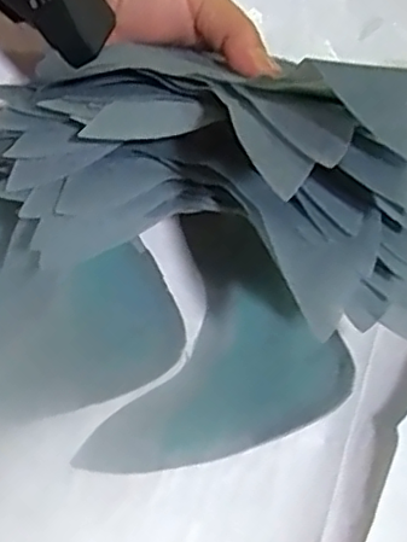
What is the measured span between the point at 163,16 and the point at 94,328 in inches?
6.34

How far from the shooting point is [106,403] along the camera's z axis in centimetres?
34.7

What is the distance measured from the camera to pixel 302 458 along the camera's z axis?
355 mm

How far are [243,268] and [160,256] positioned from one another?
46mm

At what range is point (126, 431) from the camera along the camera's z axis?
0.349 m

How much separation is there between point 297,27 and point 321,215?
18.8 cm

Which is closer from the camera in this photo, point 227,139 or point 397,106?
point 397,106

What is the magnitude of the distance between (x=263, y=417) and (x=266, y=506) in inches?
1.72

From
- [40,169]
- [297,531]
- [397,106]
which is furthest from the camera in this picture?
[297,531]

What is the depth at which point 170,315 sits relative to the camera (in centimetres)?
37.4

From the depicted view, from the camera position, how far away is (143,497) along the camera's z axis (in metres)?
0.338

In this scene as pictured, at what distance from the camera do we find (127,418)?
0.352 metres

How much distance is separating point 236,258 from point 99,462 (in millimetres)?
131

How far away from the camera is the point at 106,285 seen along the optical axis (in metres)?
0.371

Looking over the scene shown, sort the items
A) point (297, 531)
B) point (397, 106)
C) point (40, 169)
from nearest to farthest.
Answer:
point (397, 106) < point (40, 169) < point (297, 531)

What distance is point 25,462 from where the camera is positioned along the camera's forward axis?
336 millimetres

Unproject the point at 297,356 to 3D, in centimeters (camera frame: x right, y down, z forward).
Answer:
(4.8, 4.5, 37.6)

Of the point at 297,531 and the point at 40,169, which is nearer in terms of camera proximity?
the point at 40,169

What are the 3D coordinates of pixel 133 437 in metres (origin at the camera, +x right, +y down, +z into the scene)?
(-0.035, 0.083, 0.348)

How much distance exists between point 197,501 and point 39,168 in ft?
0.571

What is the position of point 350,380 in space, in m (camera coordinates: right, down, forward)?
(0.075, 0.058, 0.379)

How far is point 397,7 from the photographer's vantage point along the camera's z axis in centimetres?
46.2
